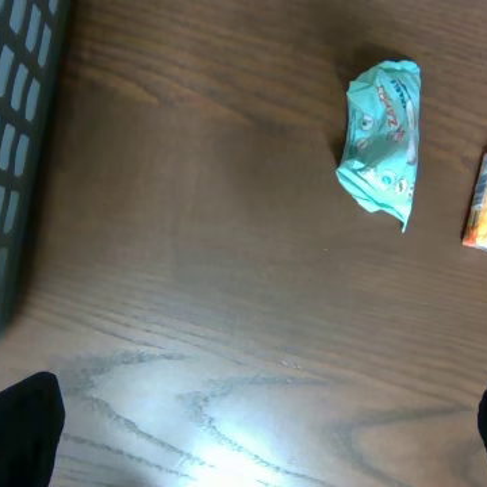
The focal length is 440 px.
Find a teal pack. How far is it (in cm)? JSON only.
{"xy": [378, 169], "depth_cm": 30.1}
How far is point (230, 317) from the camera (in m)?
0.33
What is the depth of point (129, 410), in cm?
32.3
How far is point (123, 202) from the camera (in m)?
0.33
